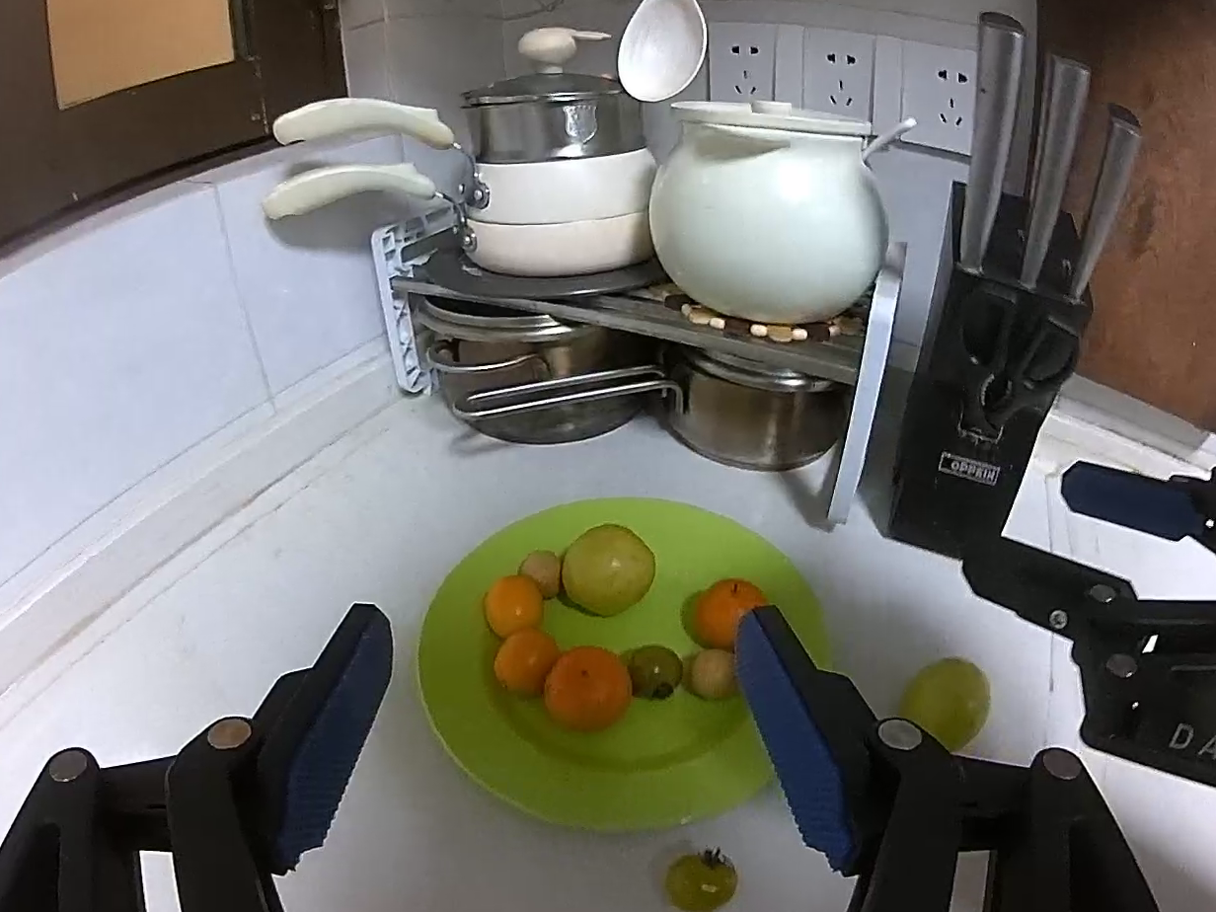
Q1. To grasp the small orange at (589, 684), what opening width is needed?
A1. Maybe 4.0 centimeters.

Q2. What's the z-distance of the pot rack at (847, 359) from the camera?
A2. Looks like 31.8 centimeters.

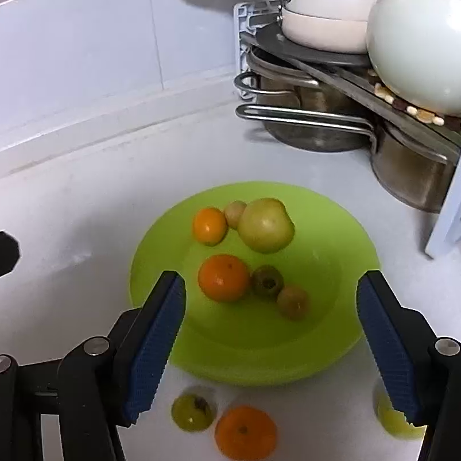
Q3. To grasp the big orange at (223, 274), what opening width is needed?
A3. Maybe 4.1 centimeters.

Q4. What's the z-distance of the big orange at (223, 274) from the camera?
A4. Looks like 26.8 centimeters.

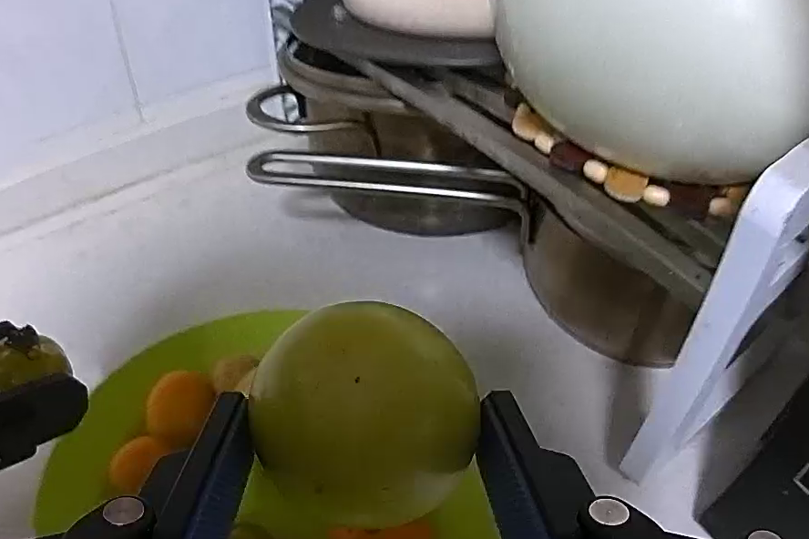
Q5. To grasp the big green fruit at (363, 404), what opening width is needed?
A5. Maybe 4.4 centimeters.

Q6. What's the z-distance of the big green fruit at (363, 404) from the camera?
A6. Looks like 9.5 centimeters.

